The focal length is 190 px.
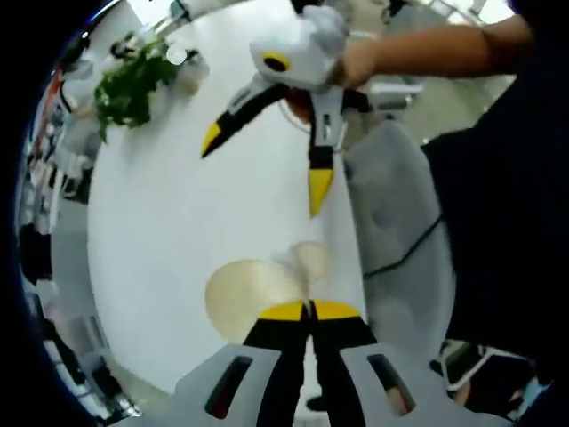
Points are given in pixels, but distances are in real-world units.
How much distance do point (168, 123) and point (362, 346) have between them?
73.0cm

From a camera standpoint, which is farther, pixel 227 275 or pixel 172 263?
pixel 172 263

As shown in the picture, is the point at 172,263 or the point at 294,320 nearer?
the point at 294,320

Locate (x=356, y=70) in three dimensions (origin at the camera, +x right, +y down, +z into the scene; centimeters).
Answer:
(5.8, -16.6, 15.9)

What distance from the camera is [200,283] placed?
384 millimetres

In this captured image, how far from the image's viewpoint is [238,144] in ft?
1.380

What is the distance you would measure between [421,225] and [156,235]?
2.023ft

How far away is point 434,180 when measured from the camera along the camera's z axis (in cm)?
24.1

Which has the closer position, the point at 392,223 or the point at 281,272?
the point at 281,272

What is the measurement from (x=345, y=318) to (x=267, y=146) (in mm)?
411

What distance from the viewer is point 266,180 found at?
15.89 inches

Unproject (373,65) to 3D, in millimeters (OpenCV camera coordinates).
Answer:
(86, -191, 166)

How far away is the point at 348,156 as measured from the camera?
39.8cm

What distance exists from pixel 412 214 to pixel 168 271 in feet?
1.869

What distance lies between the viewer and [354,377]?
45 mm

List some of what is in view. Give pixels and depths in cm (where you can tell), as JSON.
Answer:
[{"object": "grey chair", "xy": [391, 222], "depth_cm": 33.0}, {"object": "table", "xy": [265, 165], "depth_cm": 40.8}, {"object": "white paper cup", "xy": [253, 298], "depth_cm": 9.4}, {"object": "potted green plant", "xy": [129, 84]}]

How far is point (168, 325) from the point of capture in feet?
1.226

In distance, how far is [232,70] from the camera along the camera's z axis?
468 millimetres
